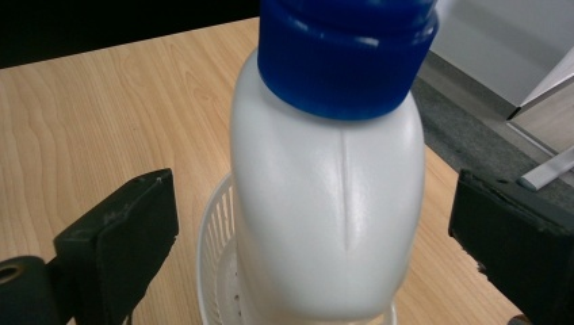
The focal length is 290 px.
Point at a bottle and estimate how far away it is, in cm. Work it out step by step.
Location: (328, 144)
Opposite edges: (232, 153), (422, 169)
Size in pixels = √((422 − 232)² + (169 − 153)²) = 191 px
Actual size ≈ 4.3 cm
Distance = focal length × actual size / size in pixels = 290 × 4.3 / 191 = 6.5 cm
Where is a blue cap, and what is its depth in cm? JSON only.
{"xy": [343, 48], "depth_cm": 5.1}
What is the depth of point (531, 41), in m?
1.138
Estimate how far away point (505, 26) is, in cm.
117.9
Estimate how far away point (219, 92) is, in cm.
38.1
